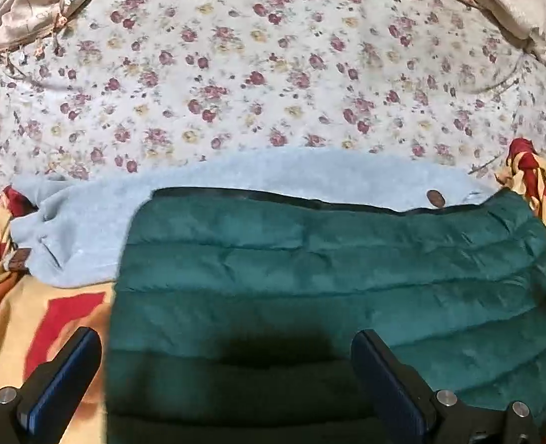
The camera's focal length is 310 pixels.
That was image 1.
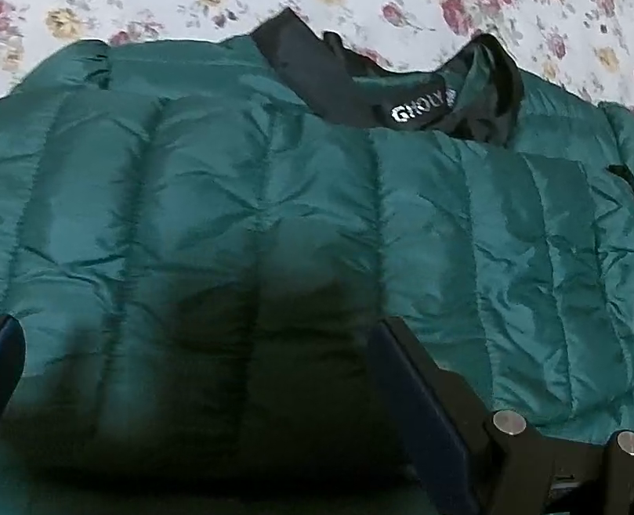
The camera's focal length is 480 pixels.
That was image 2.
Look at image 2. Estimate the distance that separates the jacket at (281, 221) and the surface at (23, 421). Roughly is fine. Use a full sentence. distance from the jacket at (281, 221) to the surface at (23, 421) is roughly 13 centimetres
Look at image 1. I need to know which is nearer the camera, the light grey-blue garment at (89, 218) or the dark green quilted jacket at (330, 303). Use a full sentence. Out of the light grey-blue garment at (89, 218) and the dark green quilted jacket at (330, 303), closest to the camera is the dark green quilted jacket.
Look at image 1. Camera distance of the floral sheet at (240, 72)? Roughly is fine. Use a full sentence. Seen from the camera, the floral sheet at (240, 72) lies at a depth of 47 centimetres.
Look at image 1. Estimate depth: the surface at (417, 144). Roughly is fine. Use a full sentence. Looking through the camera, the surface at (417, 144) is about 52 centimetres away.
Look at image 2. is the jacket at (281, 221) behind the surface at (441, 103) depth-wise nope
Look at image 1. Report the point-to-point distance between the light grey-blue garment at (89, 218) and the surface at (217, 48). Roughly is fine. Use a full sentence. The light grey-blue garment at (89, 218) and the surface at (217, 48) sit about 35 centimetres from each other.
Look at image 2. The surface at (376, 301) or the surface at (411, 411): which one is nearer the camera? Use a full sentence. Looking at the surface at (376, 301) and the surface at (411, 411), what sits nearer the lens is the surface at (411, 411).
